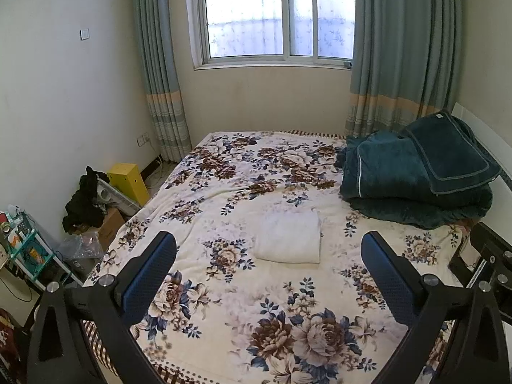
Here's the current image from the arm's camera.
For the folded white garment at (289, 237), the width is 27.2 centimeters.
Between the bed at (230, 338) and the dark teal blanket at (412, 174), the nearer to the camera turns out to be the bed.
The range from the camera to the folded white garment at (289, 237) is 88.6 centimeters.
